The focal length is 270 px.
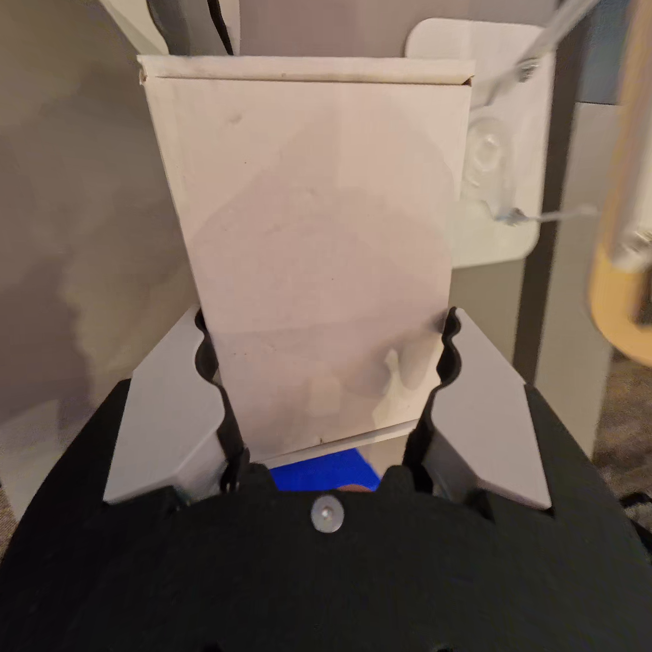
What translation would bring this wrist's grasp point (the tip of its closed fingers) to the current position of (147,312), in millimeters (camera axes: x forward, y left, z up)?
(97, 163, -3)

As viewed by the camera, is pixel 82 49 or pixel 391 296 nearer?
pixel 391 296

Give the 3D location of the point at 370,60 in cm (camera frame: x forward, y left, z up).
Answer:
(8.3, -1.3, 8.0)

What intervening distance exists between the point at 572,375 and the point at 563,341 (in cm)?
6.2

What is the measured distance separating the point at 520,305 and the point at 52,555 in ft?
1.423

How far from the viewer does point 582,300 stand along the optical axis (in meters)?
0.379

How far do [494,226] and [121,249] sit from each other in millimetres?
380

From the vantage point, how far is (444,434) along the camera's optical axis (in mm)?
68

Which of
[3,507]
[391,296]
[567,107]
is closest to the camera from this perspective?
[391,296]

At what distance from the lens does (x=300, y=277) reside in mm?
102

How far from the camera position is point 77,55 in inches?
7.85

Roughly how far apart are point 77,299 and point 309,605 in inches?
11.49

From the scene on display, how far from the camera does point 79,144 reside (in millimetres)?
211

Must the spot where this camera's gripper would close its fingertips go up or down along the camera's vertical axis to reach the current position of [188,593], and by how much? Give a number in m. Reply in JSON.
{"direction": "down", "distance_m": 0.055}

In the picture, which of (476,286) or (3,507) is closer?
(476,286)

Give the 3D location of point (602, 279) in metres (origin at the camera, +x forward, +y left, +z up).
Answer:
(0.167, -0.169, 0.028)

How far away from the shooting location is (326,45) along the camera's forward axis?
23.6cm

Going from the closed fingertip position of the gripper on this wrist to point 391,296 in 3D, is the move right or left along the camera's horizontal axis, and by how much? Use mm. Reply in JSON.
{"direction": "right", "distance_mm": 26}

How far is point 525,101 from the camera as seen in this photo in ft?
0.938

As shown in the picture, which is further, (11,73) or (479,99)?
(479,99)

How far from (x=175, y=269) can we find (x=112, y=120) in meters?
0.117

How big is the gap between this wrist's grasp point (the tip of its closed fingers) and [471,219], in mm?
245

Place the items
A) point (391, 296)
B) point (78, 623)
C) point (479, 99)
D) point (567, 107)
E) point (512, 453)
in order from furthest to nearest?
point (567, 107) > point (479, 99) > point (391, 296) > point (512, 453) > point (78, 623)

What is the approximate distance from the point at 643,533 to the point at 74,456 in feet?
8.697

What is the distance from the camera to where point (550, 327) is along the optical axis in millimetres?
375

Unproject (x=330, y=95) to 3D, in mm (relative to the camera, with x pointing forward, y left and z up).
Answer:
(84, -2, 71)

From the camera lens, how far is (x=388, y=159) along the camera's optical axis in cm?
9.4
